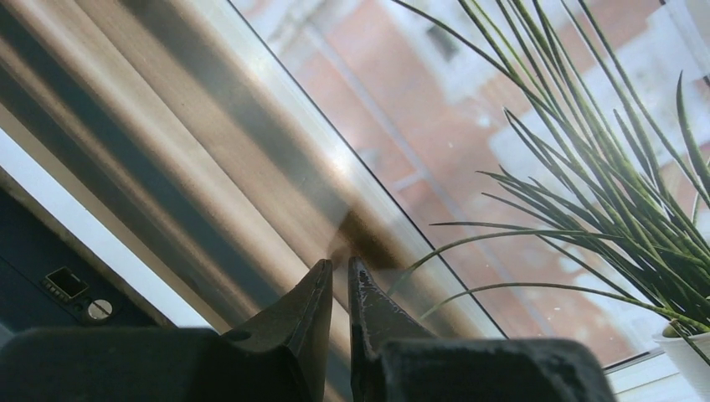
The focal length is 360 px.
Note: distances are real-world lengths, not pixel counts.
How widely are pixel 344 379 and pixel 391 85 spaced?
0.450 ft

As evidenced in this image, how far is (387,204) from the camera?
0.450ft

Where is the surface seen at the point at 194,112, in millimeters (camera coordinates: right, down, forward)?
(-64, -35, 137)

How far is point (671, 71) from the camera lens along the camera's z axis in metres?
0.105

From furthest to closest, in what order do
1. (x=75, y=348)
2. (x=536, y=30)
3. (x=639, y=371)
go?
1. (x=639, y=371)
2. (x=536, y=30)
3. (x=75, y=348)

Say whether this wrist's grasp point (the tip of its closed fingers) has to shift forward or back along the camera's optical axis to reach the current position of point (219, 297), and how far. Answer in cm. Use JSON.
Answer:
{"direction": "forward", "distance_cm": 2.1}

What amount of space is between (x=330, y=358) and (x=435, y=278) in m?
0.067

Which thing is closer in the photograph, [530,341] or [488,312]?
[530,341]

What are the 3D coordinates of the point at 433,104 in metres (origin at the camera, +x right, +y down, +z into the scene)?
(0.024, -0.034, 0.121)

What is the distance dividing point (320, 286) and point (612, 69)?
11.0cm

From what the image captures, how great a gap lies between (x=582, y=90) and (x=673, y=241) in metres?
0.063

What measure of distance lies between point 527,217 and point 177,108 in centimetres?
13.7

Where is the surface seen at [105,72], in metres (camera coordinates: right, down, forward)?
(-0.099, -0.051, 0.138)

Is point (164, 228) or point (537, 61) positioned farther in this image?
point (164, 228)

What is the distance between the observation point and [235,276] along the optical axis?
16.3 cm

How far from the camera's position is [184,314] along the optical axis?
0.177 metres

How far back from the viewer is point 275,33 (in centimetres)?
12.1

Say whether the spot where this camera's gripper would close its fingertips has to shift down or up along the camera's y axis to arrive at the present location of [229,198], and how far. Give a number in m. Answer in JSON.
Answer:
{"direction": "up", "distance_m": 0.028}

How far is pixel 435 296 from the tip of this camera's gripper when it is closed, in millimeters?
41

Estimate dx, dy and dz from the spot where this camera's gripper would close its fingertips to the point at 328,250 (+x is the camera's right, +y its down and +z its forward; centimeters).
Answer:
(-0.5, -0.6, 0.1)

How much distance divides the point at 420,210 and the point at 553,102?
2.22 inches

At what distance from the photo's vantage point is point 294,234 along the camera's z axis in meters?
0.149

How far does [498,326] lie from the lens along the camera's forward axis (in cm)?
14.8

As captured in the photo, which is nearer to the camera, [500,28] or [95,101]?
[500,28]

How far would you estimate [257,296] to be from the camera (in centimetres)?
16.5

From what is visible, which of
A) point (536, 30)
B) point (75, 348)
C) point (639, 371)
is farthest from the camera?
point (639, 371)

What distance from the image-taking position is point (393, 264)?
14.6 cm
